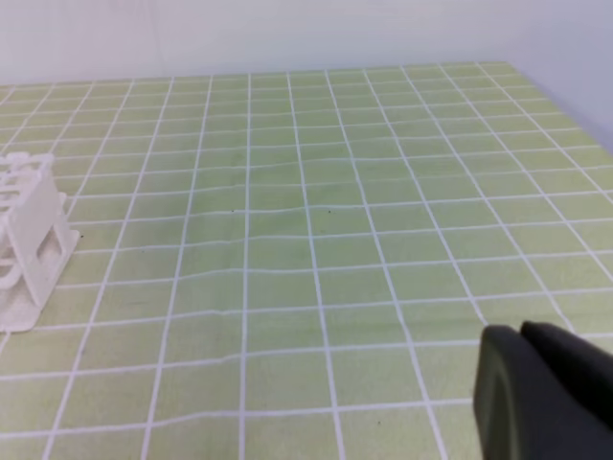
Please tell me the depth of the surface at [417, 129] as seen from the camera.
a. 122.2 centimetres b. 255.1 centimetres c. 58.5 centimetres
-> c
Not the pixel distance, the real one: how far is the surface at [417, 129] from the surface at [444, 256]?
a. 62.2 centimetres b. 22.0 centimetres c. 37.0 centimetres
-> b
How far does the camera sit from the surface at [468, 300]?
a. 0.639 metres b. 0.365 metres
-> b
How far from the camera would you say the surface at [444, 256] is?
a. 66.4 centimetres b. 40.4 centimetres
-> b
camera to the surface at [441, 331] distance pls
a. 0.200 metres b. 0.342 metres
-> b
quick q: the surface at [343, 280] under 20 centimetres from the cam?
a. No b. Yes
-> a
